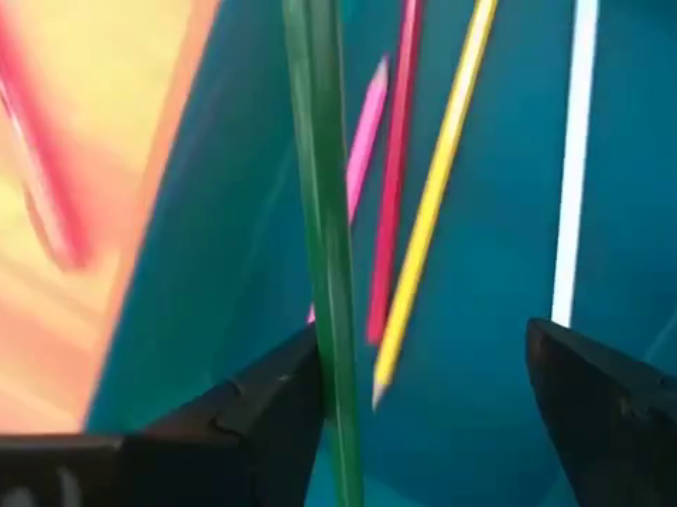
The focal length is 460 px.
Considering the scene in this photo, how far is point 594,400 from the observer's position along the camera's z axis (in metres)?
0.072

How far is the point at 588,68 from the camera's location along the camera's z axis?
155mm

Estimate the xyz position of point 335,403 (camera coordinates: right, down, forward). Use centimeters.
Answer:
(0.0, 3.0, 9.4)

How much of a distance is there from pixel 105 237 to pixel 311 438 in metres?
0.182

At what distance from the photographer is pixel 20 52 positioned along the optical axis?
222mm

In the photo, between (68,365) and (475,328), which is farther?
(68,365)

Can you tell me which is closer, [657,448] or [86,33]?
[657,448]

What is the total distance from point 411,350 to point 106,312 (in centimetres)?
15.3

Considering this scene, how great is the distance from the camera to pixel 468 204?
6.95 inches

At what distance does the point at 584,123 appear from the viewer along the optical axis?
15.9 cm

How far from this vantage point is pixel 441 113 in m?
0.173

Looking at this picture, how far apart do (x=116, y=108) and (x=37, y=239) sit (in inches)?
3.18

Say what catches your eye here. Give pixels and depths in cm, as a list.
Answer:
- green pencil (331, 339): 8.9 cm

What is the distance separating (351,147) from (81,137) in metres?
0.129

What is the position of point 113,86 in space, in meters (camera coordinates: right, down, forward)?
(-0.099, -0.074, 0.213)

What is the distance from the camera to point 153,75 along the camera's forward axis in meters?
0.206

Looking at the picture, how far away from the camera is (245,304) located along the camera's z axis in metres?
0.213

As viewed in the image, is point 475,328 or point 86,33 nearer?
point 475,328
